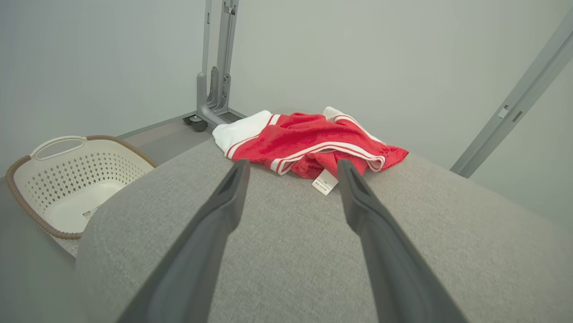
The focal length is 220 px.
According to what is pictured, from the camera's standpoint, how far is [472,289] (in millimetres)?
227

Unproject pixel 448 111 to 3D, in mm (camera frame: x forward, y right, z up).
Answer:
(676, 510, 137)

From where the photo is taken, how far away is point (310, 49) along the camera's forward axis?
0.791 m

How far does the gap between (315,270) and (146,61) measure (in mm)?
765

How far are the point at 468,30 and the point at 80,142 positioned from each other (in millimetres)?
1098

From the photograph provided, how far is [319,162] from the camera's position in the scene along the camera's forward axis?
0.953 ft

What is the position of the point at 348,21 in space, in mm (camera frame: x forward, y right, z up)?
(699, 203, 431)

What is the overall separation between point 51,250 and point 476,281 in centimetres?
76.6

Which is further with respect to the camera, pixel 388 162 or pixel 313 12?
pixel 313 12

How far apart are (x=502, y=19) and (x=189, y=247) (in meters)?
0.843

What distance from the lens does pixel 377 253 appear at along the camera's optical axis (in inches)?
2.63

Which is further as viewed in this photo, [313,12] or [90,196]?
[313,12]

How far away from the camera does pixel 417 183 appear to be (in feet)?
1.198

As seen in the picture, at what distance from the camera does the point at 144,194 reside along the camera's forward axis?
0.258 metres

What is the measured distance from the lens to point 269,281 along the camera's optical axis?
0.661 ft

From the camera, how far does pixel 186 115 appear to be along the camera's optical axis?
0.916 metres

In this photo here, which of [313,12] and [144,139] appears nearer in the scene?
[313,12]
